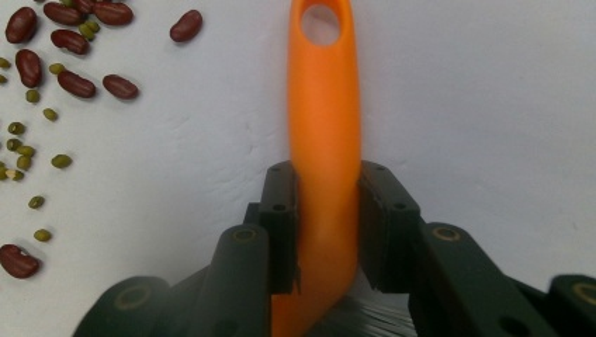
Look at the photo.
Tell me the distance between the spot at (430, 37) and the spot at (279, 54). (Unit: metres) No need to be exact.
Approximately 0.06 m
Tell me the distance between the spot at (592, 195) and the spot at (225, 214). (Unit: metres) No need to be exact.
Approximately 0.13 m
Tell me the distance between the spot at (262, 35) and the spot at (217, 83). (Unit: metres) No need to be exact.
Approximately 0.03 m
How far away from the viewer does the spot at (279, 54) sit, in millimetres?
Approximately 120 mm
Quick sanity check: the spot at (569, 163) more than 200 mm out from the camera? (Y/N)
N
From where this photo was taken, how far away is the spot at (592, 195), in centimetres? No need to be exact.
Approximately 11 cm
